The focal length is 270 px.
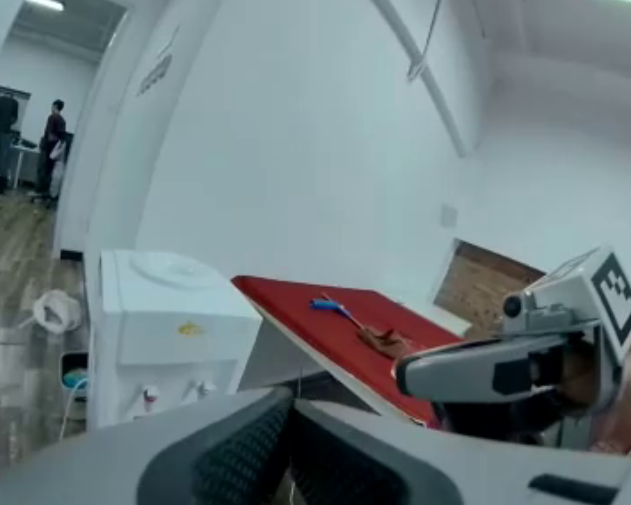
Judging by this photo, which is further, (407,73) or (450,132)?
(450,132)

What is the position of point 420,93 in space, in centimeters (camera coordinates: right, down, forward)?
(64.5, -96.8, 149.3)

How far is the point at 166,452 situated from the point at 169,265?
1.713ft

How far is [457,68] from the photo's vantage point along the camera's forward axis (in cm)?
166.4

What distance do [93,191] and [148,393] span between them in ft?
7.68

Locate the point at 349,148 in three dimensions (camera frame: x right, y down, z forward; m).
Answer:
(0.158, -0.478, 1.209)

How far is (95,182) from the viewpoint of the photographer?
1.85 metres

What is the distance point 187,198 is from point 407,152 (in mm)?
1340

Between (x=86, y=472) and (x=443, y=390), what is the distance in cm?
15.8

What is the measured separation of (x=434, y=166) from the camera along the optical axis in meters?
1.93

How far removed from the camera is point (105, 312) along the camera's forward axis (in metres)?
0.31

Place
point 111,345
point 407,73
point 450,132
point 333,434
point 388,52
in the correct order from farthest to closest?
point 450,132, point 407,73, point 388,52, point 111,345, point 333,434

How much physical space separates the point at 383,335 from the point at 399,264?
1.25 m

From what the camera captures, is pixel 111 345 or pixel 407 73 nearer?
pixel 111 345

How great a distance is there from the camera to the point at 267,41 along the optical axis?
763 millimetres

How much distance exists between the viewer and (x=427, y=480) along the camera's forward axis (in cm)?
4.8

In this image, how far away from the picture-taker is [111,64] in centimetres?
163.1

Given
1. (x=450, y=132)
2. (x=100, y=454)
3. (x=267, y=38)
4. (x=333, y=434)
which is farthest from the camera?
(x=450, y=132)

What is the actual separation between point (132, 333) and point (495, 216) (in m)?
2.74

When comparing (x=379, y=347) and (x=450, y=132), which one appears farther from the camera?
(x=450, y=132)

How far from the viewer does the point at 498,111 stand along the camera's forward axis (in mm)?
2309

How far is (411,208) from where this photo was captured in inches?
73.16

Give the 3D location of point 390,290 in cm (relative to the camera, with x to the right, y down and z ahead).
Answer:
(57.3, 28.6, 202.3)
